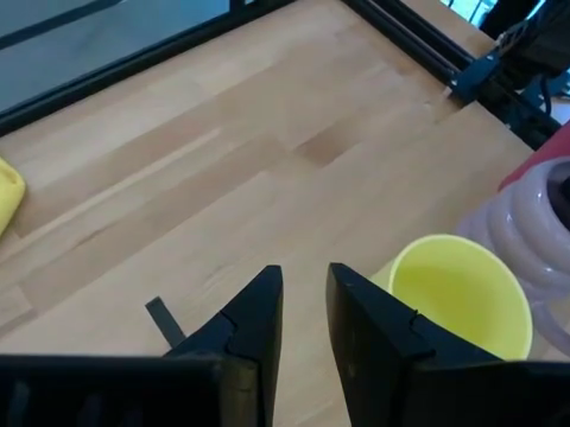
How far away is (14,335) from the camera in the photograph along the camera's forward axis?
1.235 ft

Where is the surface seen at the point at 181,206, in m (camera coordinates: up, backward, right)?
(0.008, -0.477, -0.131)

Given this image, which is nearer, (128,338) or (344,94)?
(128,338)

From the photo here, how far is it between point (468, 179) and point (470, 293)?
0.537 feet

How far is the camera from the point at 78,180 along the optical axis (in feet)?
1.53

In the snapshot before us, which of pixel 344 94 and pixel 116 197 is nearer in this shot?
pixel 116 197

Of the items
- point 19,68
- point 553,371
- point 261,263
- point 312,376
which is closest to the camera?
point 553,371

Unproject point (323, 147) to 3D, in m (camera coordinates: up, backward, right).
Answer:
(0.095, -0.561, 0.055)

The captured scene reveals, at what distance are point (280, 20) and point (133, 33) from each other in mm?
1377

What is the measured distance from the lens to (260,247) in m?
0.47

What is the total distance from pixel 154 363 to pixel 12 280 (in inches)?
18.38

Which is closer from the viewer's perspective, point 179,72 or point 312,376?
point 312,376

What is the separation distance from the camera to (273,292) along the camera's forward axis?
0.286 ft

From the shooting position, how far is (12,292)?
15.51 inches

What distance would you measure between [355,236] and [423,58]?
1.580ft

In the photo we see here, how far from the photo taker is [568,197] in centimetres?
25.8

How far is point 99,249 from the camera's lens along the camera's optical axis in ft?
1.42

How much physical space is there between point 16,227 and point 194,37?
1.244ft

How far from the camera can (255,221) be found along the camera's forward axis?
48.7 cm

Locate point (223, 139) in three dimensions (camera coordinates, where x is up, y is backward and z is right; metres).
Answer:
(0.104, -0.535, -0.086)

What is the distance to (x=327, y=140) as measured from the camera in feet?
1.86

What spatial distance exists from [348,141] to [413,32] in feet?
0.96

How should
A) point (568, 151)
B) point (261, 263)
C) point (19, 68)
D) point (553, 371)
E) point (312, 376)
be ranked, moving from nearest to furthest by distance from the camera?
point (553, 371)
point (568, 151)
point (312, 376)
point (261, 263)
point (19, 68)
